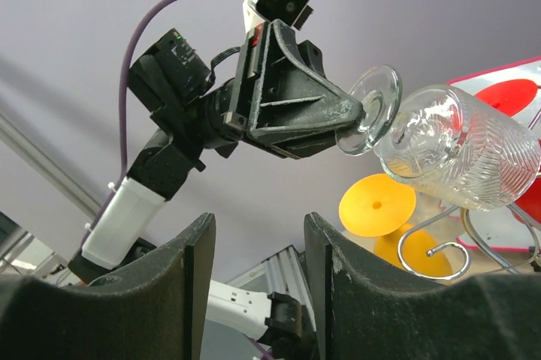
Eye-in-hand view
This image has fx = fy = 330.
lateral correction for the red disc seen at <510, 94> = right
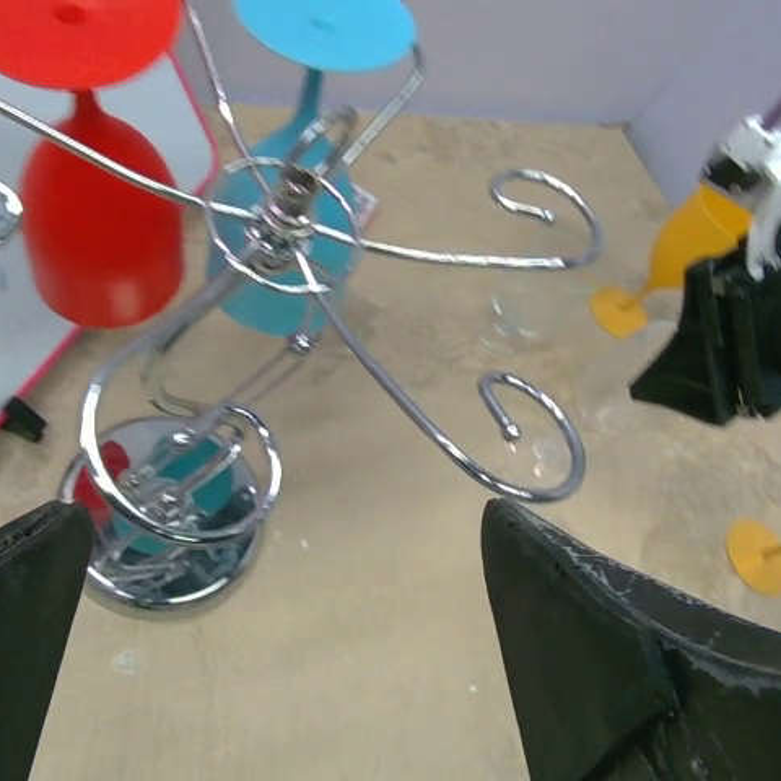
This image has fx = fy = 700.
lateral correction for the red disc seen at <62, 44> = left
